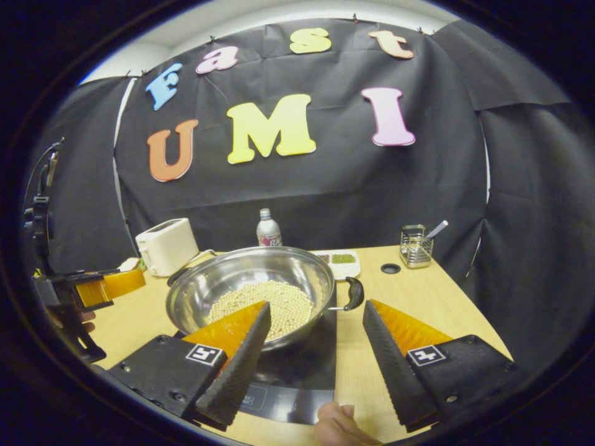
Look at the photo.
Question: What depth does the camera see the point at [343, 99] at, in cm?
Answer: about 62.9 centimeters

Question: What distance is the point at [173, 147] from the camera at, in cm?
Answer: about 75.0 centimeters

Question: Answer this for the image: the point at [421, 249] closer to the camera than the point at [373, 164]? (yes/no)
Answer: yes

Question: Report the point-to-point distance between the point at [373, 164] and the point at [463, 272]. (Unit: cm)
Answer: about 73.4 centimeters

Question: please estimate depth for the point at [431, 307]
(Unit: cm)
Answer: about 30.0 centimeters

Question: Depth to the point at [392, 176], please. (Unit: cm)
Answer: about 67.4 centimeters

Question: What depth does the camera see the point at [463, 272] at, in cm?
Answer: about 69.4 centimeters

